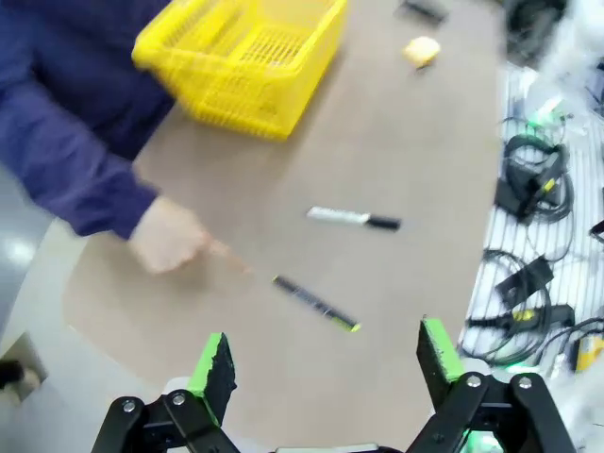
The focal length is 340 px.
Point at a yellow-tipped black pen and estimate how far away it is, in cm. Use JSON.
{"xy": [281, 282], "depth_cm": 47.3}
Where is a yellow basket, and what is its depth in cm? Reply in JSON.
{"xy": [243, 63], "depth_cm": 37.0}
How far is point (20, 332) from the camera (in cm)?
131.0
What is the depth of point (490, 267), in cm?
61.2
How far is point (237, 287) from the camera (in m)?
0.474
